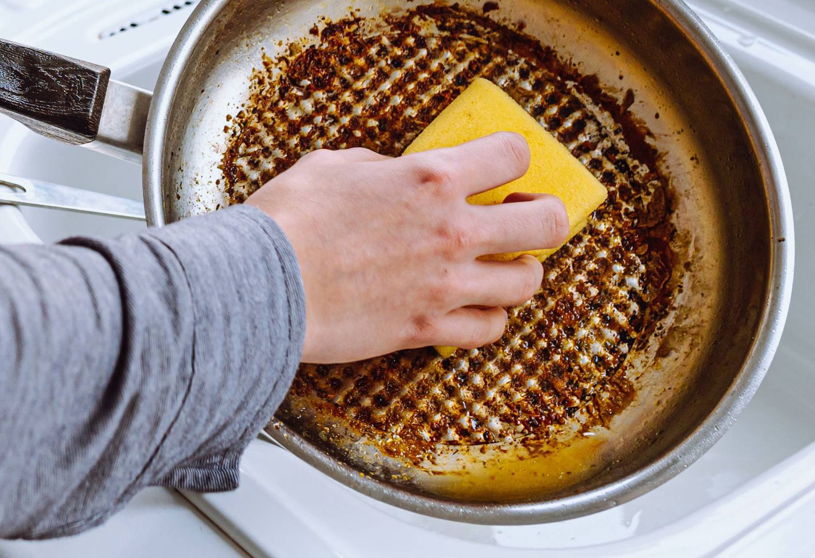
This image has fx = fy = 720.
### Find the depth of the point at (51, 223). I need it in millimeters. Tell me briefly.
Roughly 405 mm from the viewpoint.

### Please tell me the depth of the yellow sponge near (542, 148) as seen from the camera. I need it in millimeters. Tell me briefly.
285 mm from the camera.

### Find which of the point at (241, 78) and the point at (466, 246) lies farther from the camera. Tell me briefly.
The more distant is the point at (241, 78).

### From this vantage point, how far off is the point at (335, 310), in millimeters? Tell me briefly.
Estimated at 242 mm.

